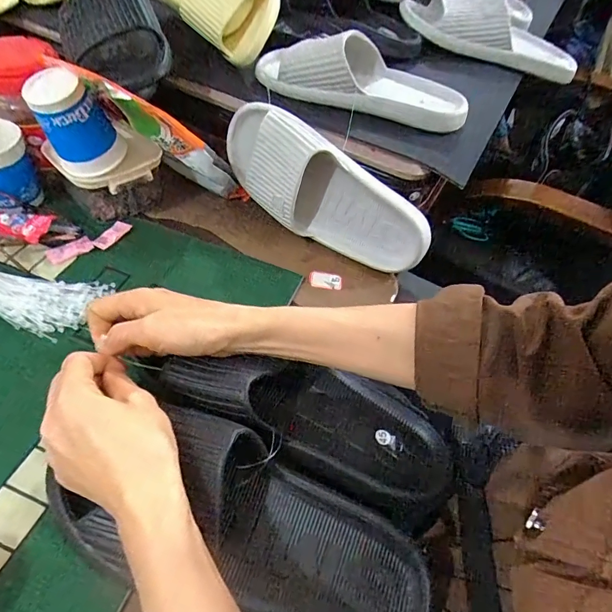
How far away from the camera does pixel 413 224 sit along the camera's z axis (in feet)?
1.46

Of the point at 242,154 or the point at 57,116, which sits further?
the point at 242,154

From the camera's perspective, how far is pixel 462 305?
30.6 cm

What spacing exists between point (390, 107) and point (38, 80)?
35.5 centimetres

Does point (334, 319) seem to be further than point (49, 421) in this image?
Yes

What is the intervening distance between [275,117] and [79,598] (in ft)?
1.46

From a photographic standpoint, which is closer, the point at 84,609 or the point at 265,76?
the point at 84,609

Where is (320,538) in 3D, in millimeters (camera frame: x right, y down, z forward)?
(10, 164, 291)

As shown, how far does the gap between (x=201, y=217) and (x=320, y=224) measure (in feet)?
0.49

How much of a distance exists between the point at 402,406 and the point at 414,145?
29.9cm

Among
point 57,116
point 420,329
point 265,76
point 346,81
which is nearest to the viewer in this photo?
point 420,329

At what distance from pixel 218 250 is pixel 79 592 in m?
0.33

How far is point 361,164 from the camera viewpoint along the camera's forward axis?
0.46 m

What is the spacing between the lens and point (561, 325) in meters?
0.27

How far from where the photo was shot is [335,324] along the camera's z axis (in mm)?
315

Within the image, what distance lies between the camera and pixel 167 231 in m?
0.49

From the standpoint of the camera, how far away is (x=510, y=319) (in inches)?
11.29

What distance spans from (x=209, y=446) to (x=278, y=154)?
30.6 cm

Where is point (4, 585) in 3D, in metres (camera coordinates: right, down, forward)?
(-0.196, 0.182, 0.269)

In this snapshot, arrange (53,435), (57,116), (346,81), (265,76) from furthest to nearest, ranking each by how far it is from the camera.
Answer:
(265,76) → (346,81) → (57,116) → (53,435)

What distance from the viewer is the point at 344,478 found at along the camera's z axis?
328 millimetres

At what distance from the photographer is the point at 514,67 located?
62.0 cm

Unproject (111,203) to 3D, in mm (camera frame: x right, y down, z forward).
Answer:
(-228, -120, 483)
